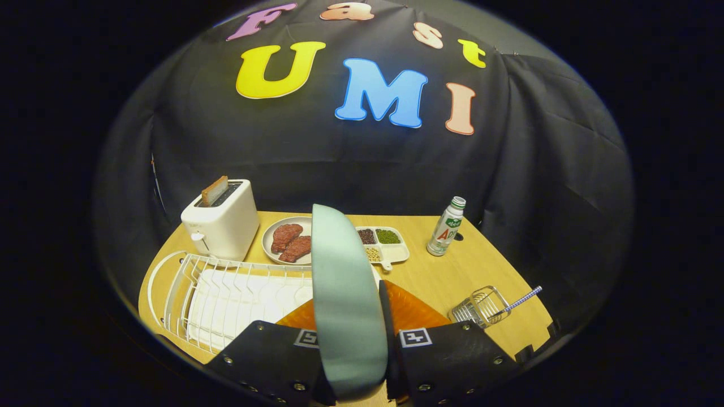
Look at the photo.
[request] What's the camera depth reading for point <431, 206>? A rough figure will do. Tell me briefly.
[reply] From the lens, point <431, 206> is about 84 centimetres away.
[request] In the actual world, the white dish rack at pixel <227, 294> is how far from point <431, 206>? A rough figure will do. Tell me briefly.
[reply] Between the white dish rack at pixel <227, 294> and point <431, 206>, the distance is 86 centimetres.
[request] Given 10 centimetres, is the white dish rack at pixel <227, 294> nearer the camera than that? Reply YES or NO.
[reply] NO
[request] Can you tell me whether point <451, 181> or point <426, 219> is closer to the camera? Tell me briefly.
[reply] Looking at point <451, 181> and point <426, 219>, the camera sits closer to point <426, 219>.
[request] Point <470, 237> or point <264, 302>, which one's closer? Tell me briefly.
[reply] Weighing point <264, 302> against point <470, 237> for camera distance, the nearer is point <264, 302>.
